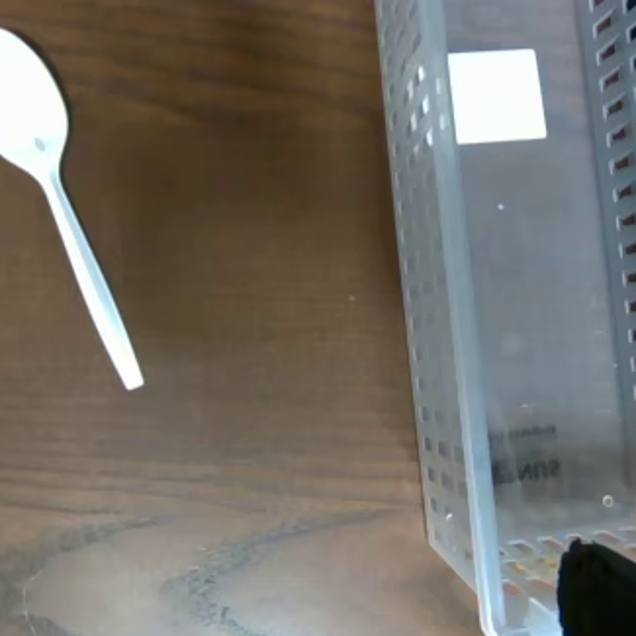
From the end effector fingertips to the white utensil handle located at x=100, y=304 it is 8 inches.
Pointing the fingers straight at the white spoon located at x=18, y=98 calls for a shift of 4 inches to the left and 2 inches up.
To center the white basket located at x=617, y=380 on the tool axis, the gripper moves 7 inches to the right and 3 inches down.
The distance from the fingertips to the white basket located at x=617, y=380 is 11 inches.
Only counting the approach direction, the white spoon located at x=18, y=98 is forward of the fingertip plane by 9 inches.
